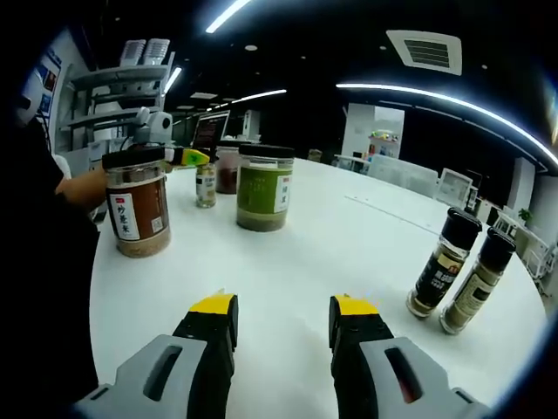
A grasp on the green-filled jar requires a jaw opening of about 74 millimeters.
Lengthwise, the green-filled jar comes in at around 120 millimeters.
